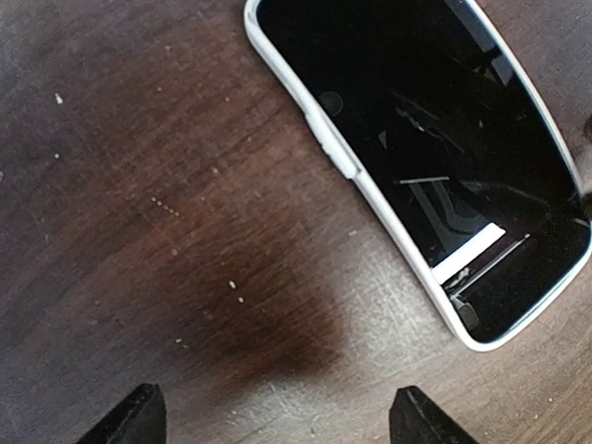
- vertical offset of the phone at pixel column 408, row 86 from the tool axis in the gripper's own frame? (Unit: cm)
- up 7.7 centimetres
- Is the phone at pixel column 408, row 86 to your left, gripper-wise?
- no
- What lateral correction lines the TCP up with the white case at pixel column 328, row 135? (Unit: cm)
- right 1.5 centimetres
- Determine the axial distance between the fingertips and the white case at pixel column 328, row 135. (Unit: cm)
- 5.1 centimetres
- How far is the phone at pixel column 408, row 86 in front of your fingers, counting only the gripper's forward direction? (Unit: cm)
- 5.7 centimetres
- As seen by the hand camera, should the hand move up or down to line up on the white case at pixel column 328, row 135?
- up
